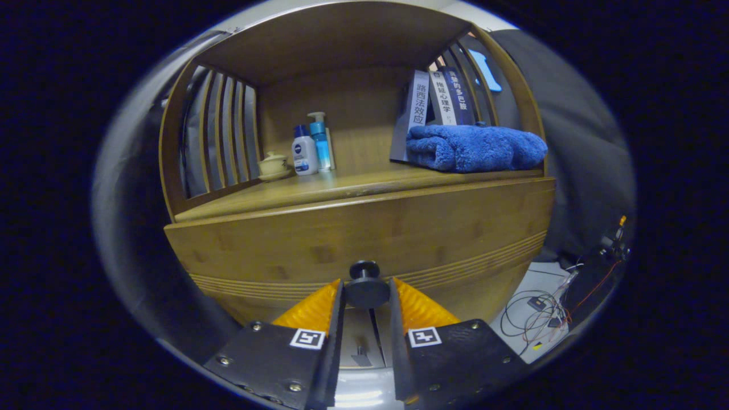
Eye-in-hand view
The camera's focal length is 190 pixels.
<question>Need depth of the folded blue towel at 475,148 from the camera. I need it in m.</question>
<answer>0.149 m.</answer>
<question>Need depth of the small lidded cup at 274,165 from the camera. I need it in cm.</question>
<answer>38.3 cm.</answer>
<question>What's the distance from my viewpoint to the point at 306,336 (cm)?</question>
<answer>6.2 cm.</answer>
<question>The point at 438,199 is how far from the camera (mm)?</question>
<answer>152 mm.</answer>
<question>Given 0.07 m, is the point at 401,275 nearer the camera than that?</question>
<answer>No.</answer>
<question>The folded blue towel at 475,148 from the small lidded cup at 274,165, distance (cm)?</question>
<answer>40.3 cm.</answer>
